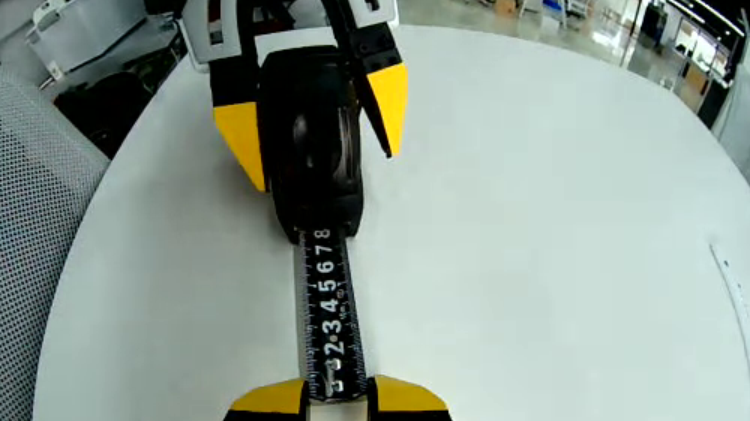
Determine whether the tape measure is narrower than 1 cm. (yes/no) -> No
